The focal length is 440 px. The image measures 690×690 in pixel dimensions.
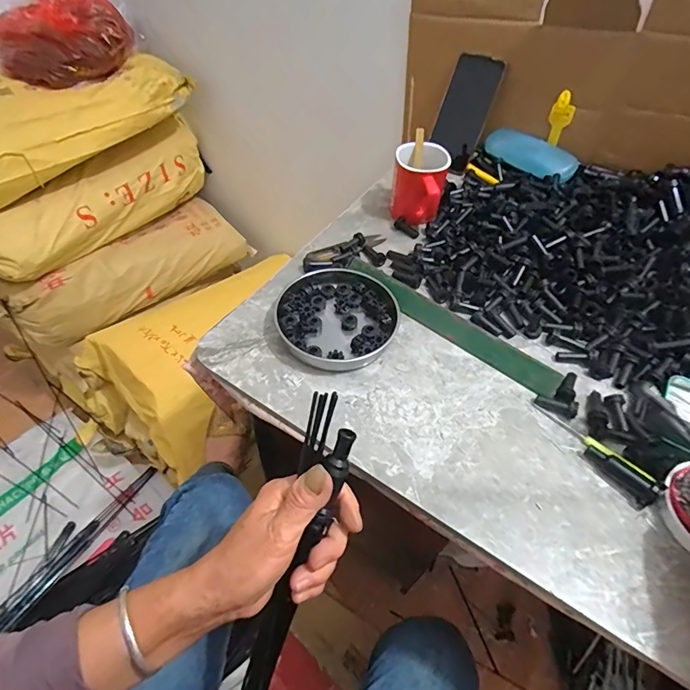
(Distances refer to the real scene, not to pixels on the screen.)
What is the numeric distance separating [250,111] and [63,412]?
49.35 inches

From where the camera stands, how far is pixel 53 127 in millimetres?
879

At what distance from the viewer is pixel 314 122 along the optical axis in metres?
1.686

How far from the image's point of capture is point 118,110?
932 mm

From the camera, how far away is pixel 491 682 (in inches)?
38.22

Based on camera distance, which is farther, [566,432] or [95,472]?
[95,472]

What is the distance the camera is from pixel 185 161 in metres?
1.193

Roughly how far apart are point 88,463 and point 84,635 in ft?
3.818

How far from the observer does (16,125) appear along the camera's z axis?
0.868 m

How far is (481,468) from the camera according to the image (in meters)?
0.426

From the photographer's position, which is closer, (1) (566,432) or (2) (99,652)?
(2) (99,652)

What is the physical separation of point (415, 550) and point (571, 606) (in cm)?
72.4

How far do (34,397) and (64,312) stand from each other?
59.3cm

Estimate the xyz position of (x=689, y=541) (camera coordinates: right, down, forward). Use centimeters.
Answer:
(28.6, 16.3, 39.2)

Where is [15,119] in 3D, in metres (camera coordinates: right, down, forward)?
(-0.700, -0.480, 0.875)

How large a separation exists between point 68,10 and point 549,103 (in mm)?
1061

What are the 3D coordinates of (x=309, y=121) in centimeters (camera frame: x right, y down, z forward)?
(-14.3, -87.4, 168.6)

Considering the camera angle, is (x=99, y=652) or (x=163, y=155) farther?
(x=163, y=155)

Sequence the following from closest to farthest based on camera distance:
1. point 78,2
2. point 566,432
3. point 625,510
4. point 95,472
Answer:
point 625,510 → point 566,432 → point 78,2 → point 95,472

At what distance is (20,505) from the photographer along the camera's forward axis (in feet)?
3.886

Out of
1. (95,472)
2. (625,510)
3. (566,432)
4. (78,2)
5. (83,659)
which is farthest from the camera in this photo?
(95,472)

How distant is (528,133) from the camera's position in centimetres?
73.3

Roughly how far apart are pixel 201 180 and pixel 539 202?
99.4 cm
